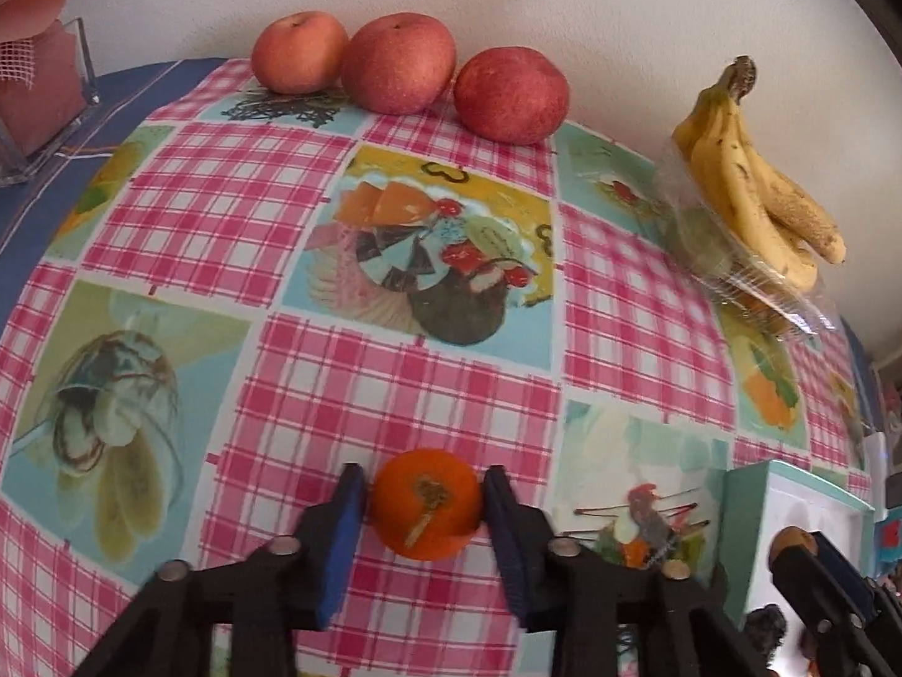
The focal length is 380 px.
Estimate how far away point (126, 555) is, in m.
0.10
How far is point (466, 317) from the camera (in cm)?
15.1
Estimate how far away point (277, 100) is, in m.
0.20
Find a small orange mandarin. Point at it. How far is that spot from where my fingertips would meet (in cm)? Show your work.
Where the fingertips would meet: pixel (418, 472), depth ≈ 13.1 cm
Small orange mandarin: pixel (427, 510), depth ≈ 9.8 cm
Forward = object depth − fingertip depth = 9.8 − 13.1 = -3.3 cm
Right of the fingertips ≈ 0.2 cm
Down from the fingertips ≈ 0.2 cm
Distance = √(forward² + right² + down²) = √((-3.3)² + 0.2² + 0.2²) = 3.3 cm
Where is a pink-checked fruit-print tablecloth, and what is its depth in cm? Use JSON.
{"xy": [400, 371], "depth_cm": 14.0}
